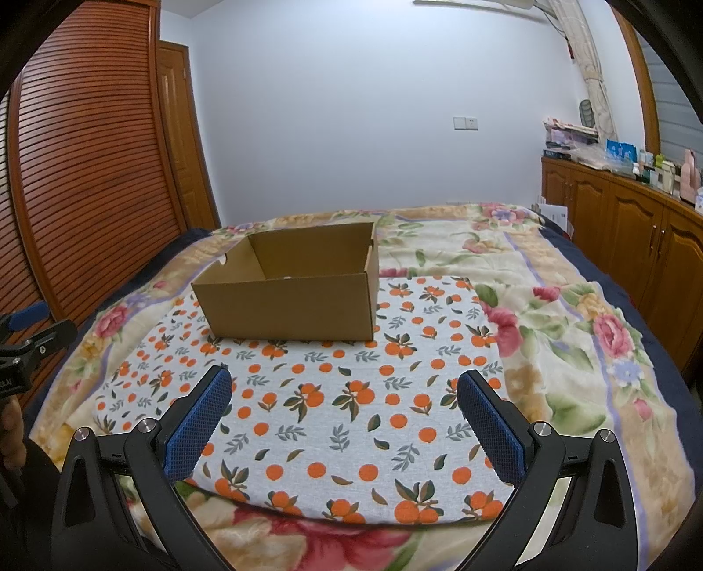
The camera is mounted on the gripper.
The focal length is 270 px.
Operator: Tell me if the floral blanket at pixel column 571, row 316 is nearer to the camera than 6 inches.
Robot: No.
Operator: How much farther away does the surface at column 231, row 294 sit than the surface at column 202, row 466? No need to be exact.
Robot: 6 inches.
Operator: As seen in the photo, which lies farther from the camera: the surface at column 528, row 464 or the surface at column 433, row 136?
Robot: The surface at column 433, row 136.
